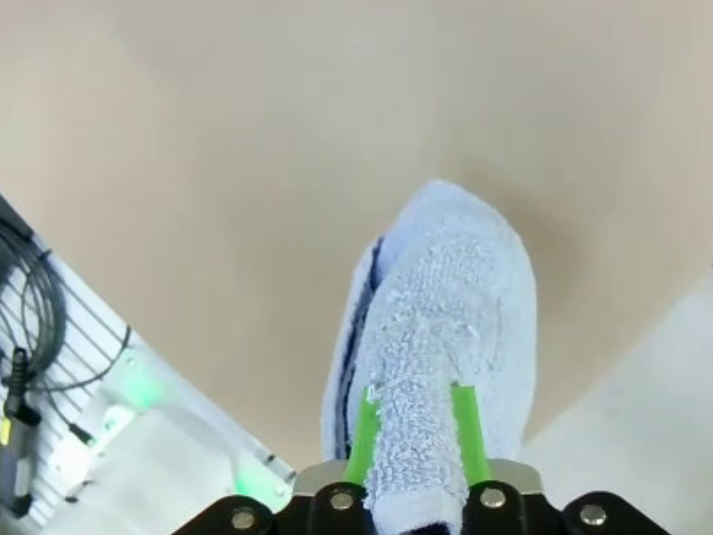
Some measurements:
estimated depth of the periwinkle cone at column 429, row 293 (cm):
17
far object the surface at column 459, row 465 vs the surface at column 276, row 75:
surface at column 276, row 75
camera range to the surface at column 200, row 327 (cm):
48
the surface at column 637, row 150 camera distance (cm):
38
farther item, the surface at column 75, row 465 vs the surface at column 223, row 177:
surface at column 75, row 465
